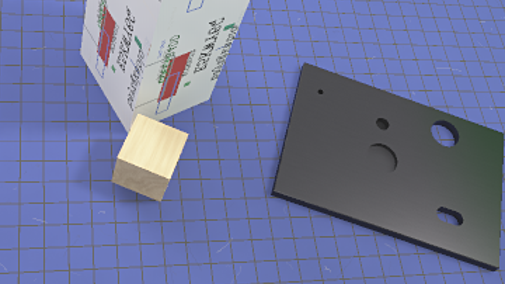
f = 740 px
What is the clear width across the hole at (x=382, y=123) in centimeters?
1.1 cm
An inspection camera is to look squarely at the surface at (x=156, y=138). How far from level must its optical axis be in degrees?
90°
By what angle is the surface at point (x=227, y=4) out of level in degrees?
90°
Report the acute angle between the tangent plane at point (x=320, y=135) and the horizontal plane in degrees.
0°
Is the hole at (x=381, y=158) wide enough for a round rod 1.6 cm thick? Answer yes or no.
Yes
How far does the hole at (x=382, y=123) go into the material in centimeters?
0.6 cm
